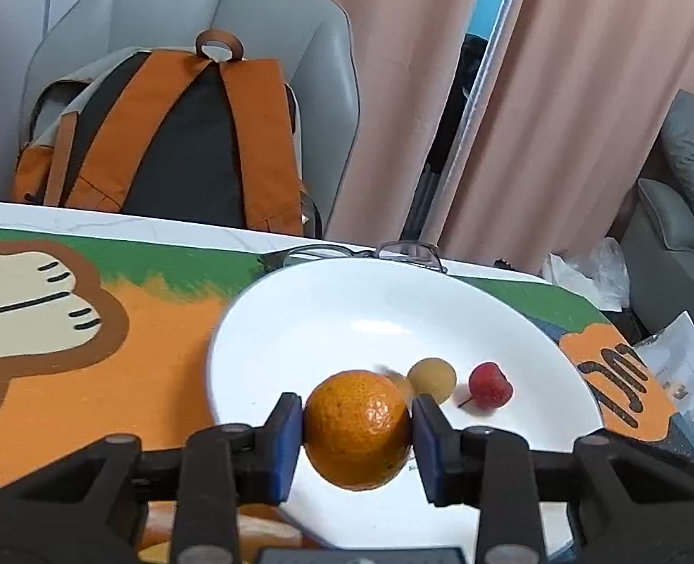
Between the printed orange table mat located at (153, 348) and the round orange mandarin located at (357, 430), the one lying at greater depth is the printed orange table mat.
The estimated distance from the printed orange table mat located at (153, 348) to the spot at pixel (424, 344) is 0.16m.
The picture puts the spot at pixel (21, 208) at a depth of 0.34m.
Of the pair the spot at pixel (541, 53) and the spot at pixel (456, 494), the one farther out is the spot at pixel (541, 53).
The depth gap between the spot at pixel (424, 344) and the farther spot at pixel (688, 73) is 1.21m.
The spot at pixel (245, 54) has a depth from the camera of 0.67m.
